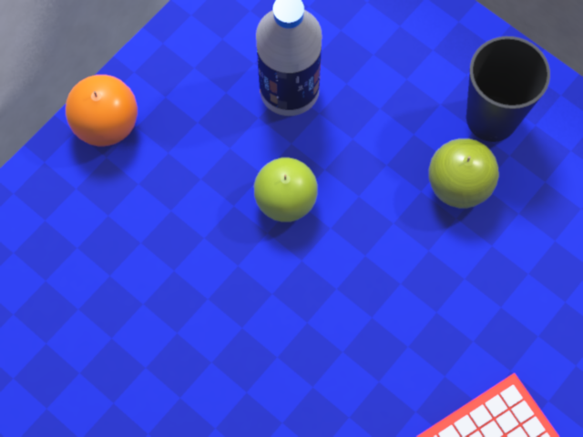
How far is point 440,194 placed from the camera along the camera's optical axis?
119.5 centimetres

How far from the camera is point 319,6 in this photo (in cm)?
131.5

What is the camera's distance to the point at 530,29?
1.798 metres

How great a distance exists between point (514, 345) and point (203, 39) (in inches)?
19.25

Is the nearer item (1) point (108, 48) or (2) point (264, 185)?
(2) point (264, 185)

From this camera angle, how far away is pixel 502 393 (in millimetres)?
1146

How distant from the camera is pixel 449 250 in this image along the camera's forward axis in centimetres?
121.5

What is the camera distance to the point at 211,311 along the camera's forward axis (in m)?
1.193

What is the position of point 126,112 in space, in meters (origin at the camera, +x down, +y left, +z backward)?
(-0.113, 0.176, -1.208)

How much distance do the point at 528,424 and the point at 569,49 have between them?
809mm

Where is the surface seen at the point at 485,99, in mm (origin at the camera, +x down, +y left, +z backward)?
(-120, -197, -1149)

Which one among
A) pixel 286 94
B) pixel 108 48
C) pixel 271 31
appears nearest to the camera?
pixel 271 31

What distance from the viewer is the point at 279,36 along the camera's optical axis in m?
1.134

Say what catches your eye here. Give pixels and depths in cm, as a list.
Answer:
- bottle (289,58): 114.8 cm

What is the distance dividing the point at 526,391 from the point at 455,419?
79mm

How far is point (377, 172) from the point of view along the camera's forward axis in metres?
1.245

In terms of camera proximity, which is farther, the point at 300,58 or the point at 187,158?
the point at 187,158

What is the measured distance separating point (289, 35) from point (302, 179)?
0.494 feet
